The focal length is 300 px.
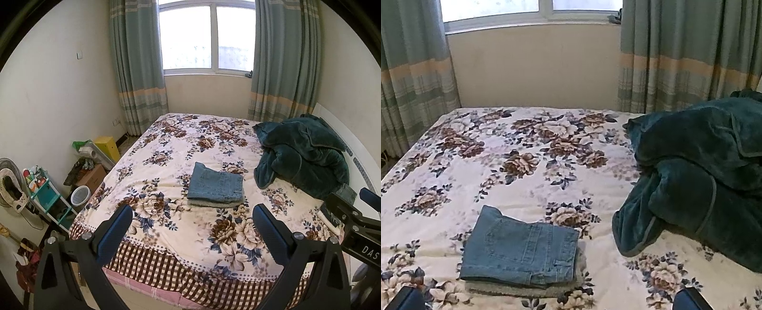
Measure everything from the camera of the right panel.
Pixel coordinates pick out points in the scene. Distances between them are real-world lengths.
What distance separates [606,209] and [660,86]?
3.387 feet

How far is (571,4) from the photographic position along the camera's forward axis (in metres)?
1.78

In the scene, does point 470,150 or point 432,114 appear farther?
point 432,114

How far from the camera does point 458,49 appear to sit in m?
1.88

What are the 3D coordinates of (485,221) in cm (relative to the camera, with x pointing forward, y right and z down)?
(82.1, -24.9, 18.7)

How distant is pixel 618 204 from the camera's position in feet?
3.47

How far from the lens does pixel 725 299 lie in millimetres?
712

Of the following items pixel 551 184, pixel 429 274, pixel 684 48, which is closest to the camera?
pixel 429 274

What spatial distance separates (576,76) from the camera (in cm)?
186.9

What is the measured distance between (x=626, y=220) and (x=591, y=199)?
0.635 ft

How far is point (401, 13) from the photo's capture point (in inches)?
63.55

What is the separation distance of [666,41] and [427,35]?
1532 mm

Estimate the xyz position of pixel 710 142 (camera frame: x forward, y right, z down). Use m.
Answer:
(0.868, 0.437, -0.052)

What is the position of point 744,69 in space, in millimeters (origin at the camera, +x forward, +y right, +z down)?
(1533, 1039, -550)

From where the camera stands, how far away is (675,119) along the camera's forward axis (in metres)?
0.94

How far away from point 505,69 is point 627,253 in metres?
1.50

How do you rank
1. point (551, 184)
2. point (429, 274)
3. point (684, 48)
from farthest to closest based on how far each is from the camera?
point (684, 48) → point (551, 184) → point (429, 274)

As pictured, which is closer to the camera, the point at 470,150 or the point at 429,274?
the point at 429,274

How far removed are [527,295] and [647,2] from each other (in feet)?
5.04

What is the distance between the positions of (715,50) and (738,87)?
264 mm

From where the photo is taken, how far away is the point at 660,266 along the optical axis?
0.83 metres

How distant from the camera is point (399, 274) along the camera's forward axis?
2.512 feet
